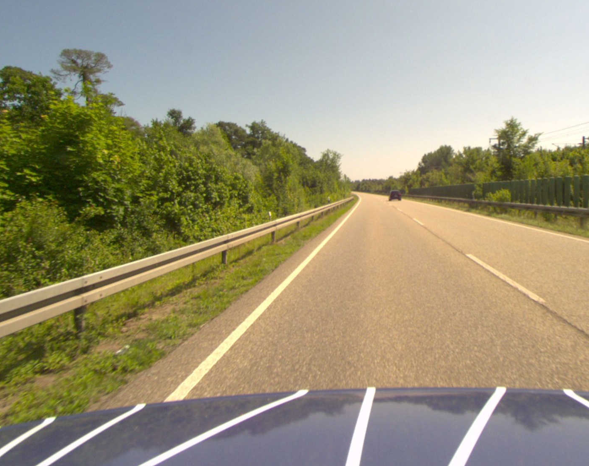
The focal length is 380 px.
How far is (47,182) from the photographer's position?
949 centimetres

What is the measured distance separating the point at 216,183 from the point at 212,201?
3.48ft

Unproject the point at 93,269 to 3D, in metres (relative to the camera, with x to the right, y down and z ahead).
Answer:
(-3.52, 0.61, 8.05)

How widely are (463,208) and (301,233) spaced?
16517 millimetres

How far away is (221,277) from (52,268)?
2.70m

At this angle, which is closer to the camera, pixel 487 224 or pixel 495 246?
pixel 495 246

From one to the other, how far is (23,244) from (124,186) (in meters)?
5.14

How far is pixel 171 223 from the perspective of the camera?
13.0 metres

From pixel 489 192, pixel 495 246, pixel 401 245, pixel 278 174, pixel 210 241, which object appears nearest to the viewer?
pixel 495 246

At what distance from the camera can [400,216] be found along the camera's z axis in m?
22.8

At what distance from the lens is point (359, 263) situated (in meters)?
9.04

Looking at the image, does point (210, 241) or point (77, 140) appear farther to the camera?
point (210, 241)

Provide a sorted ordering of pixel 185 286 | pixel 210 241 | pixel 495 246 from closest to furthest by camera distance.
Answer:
pixel 185 286 < pixel 495 246 < pixel 210 241

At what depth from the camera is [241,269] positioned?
957cm

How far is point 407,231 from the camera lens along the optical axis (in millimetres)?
14838

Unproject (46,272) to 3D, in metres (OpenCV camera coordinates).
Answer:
(-4.03, 0.61, 7.58)

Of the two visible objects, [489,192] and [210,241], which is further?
[489,192]

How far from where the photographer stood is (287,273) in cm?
843

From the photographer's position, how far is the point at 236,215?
17623 mm

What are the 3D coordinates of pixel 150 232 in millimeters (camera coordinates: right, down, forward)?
(-3796, -70, 11744)

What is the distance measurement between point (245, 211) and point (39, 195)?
9.31 m

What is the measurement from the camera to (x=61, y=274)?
7.51 m

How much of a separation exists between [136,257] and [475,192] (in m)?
21.5
